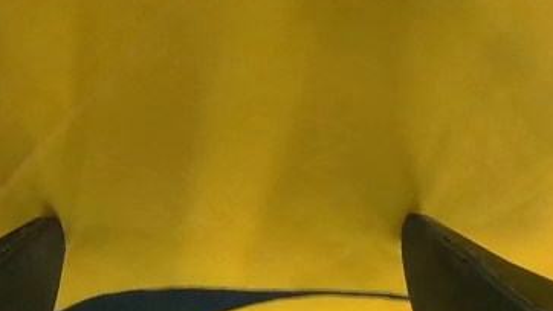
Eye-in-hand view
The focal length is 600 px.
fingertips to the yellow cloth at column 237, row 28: 0.05 metres.
